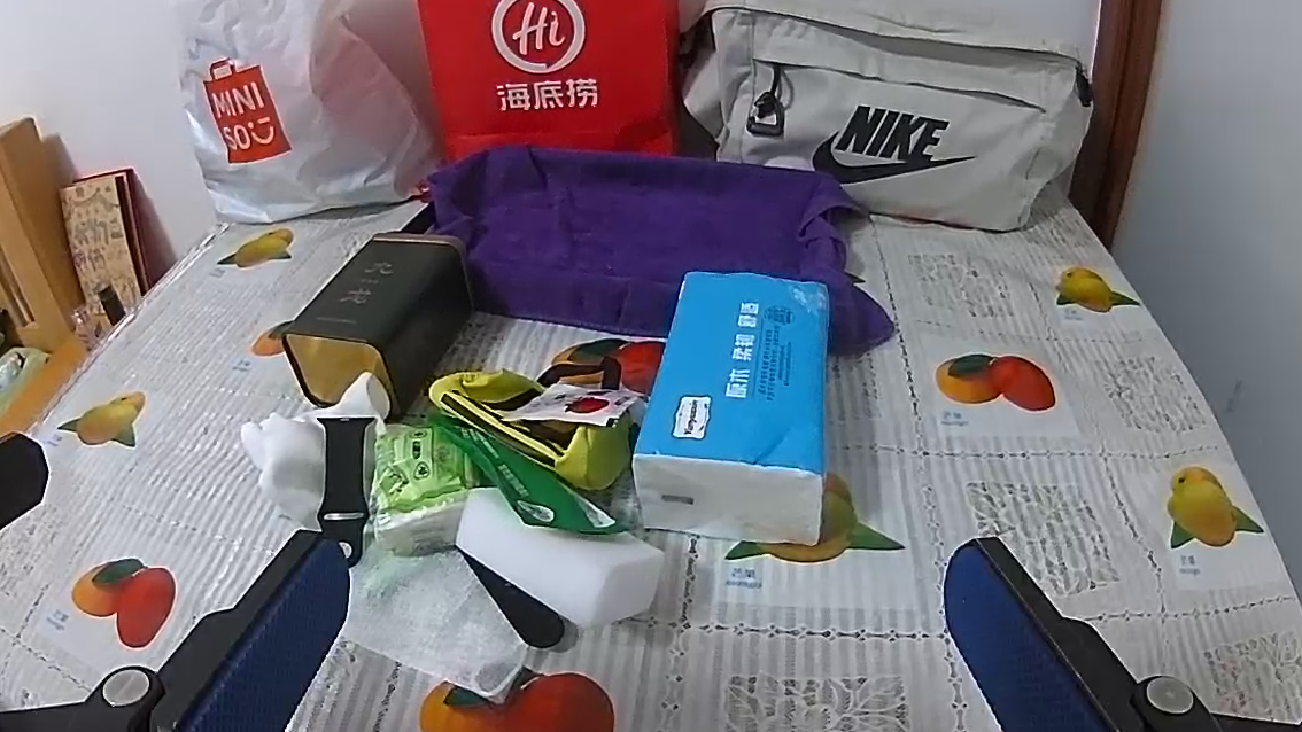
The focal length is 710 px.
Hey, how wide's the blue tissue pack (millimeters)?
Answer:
85
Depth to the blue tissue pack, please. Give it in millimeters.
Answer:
320
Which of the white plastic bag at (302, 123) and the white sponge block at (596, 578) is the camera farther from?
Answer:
white plastic bag
